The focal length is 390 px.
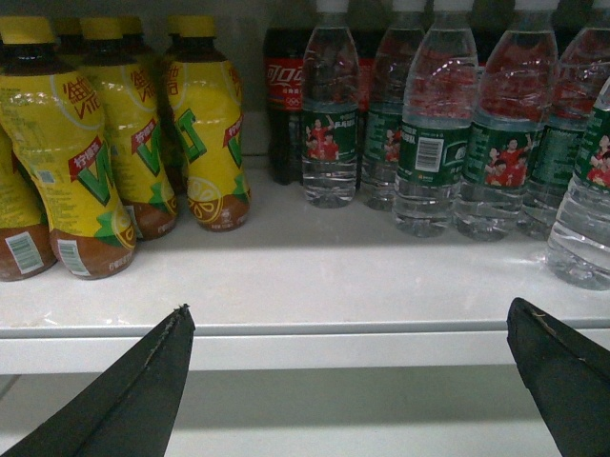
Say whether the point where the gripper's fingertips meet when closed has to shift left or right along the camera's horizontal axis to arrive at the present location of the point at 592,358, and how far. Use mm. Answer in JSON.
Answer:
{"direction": "right", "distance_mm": 47}

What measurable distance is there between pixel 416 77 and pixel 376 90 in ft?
0.229

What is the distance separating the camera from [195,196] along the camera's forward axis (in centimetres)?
39.0

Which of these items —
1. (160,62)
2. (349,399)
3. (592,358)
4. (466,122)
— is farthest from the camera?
(349,399)

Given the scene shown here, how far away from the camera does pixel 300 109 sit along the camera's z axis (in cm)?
45.1

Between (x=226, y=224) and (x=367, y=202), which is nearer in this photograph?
(x=226, y=224)

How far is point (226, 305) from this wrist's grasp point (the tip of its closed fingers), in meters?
0.229

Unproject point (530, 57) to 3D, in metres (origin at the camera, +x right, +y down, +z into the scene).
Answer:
(0.181, -0.151, 0.313)

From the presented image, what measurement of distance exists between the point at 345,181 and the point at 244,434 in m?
0.340

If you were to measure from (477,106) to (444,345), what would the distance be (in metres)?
0.215

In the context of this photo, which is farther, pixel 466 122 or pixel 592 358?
pixel 466 122

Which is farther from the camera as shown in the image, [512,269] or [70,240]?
[512,269]

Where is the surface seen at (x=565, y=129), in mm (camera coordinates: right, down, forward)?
(229, -99, 341)

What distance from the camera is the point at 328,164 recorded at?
43.4cm

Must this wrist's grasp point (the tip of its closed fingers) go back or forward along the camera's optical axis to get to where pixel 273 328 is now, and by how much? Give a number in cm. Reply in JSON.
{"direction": "forward", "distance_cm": 19.4}

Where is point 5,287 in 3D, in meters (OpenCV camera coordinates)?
(-0.266, 0.041, 0.330)

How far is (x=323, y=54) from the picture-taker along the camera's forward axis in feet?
1.262

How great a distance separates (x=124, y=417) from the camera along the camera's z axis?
0.067 meters

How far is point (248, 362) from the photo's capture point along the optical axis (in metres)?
0.295

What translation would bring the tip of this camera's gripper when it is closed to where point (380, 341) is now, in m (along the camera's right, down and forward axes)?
(0.044, 0.055, 0.190)

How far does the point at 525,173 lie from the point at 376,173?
0.154 metres

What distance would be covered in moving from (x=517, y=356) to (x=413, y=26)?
367 mm

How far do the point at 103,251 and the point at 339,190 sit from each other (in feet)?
0.842

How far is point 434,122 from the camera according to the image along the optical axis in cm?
34.3

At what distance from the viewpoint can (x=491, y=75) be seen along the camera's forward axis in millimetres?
328

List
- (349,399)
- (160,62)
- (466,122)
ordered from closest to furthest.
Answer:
(466,122)
(160,62)
(349,399)

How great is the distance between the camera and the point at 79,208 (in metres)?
0.306
